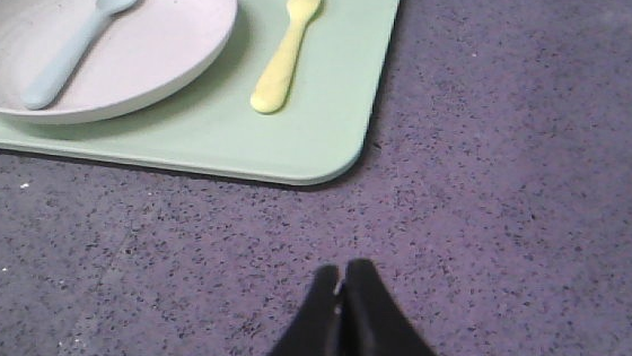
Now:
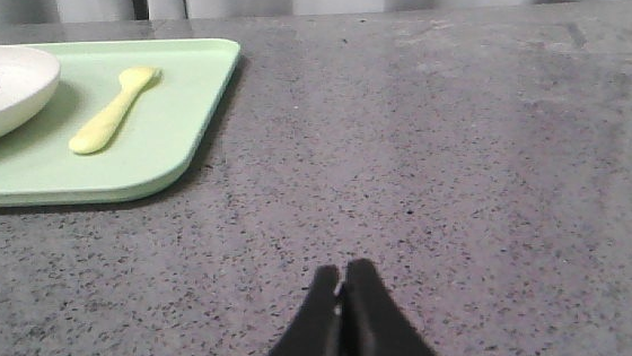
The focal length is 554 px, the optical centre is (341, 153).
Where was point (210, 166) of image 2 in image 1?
[378, 146]
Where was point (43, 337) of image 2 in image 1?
[253, 334]
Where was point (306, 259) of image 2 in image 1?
[472, 291]
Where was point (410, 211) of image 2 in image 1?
[578, 248]
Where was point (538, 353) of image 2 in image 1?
out of view
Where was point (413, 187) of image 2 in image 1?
[584, 212]
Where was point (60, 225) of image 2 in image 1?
[252, 201]
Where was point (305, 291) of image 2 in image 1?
[470, 331]
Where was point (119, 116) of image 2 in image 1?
[290, 63]
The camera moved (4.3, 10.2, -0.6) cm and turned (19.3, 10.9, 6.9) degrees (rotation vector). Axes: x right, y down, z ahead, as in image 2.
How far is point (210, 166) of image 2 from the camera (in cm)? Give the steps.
Same point in image 1: (378, 146)
Lens distortion: small
Corrected for the turn = (378, 146) rotated by (-19.3, -10.9, -6.9) degrees = (281, 342)
Parallax in y = 342 - 166 = 176 px
Pixels from centre = 342 - 153 = 189 px
Depth = (focal length × move down - pixels from centre × move ahead) / parallax = (554 × 10.2 - 189 × (-0.6)) / 176 = (5650.8 - (-113.4)) / 176 = 5764.2 / 176 = 32.8 cm
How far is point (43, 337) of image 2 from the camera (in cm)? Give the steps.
Same point in image 1: (253, 334)
Lens distortion: small
Corrected for the turn = (253, 334) rotated by (-19.3, -10.9, -6.9) degrees = (151, 615)
Parallax in y = 615 - 337 = 278 px
Pixels from centre = 615 - 153 = 462 px
Depth = (focal length × move down - pixels from centre × move ahead) / parallax = (554 × 10.2 - 462 × (-0.6)) / 278 = (5650.8 - (-277.2)) / 278 = 5928 / 278 = 21.3 cm
